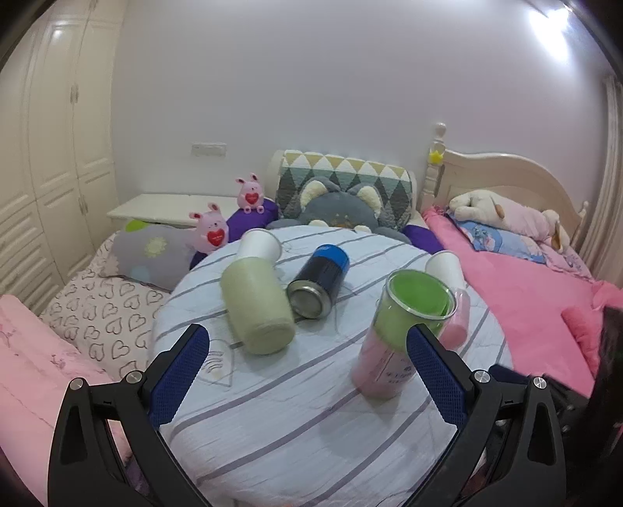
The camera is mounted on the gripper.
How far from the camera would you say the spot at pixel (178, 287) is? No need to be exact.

Approximately 14 in

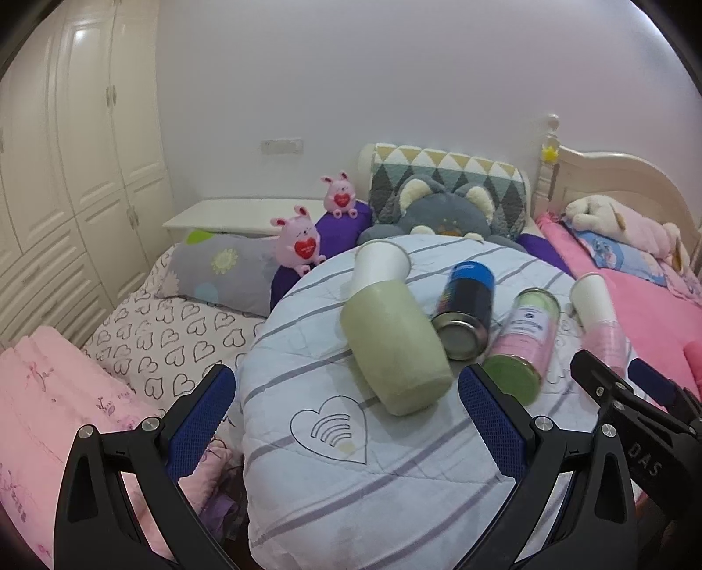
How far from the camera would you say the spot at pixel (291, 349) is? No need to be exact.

Approximately 11 in

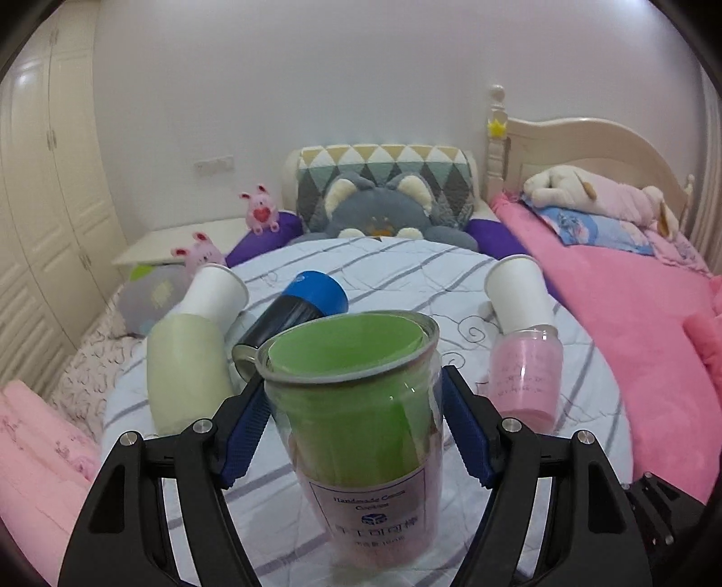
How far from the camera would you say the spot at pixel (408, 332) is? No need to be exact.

Approximately 4 in

